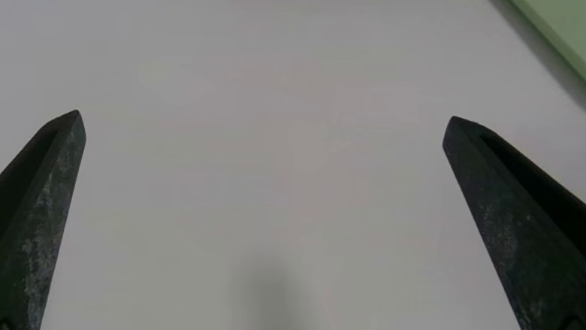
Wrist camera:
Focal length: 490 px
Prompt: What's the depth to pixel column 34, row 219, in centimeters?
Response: 8.3 cm

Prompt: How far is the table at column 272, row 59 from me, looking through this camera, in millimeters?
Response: 322 mm

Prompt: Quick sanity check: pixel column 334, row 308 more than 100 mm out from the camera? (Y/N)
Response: Y

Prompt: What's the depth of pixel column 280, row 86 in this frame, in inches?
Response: 11.9 in

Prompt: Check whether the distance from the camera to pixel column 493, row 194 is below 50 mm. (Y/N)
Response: N

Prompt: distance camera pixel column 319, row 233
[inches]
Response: 8.8 in

